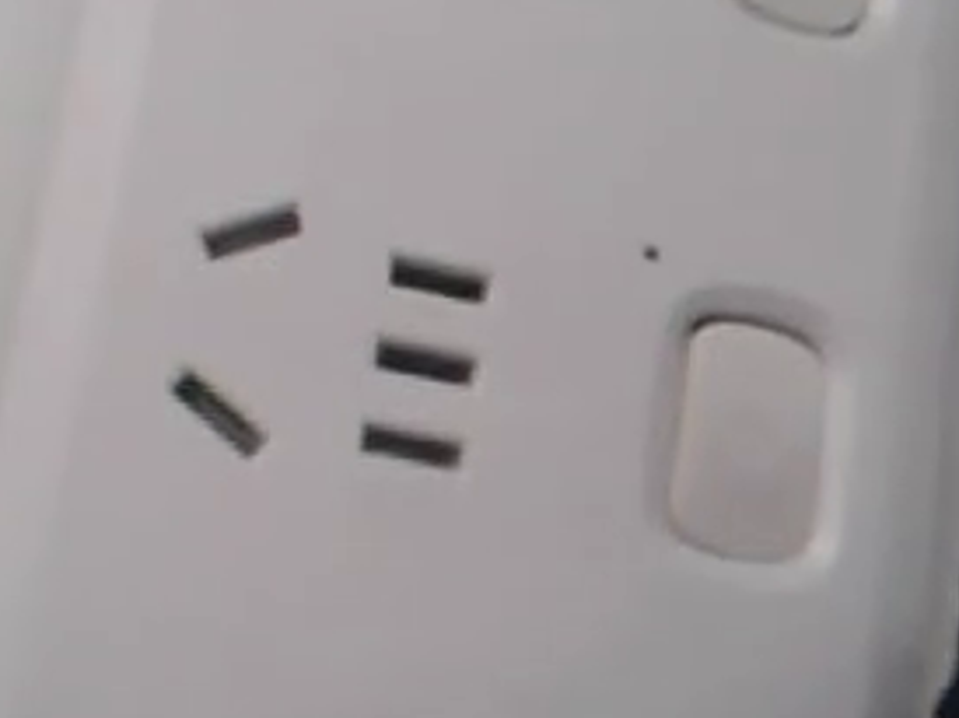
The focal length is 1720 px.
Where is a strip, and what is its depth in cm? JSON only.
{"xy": [488, 474], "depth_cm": 12.7}
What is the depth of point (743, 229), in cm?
13.5
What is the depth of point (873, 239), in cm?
13.7
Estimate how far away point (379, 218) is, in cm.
13.0
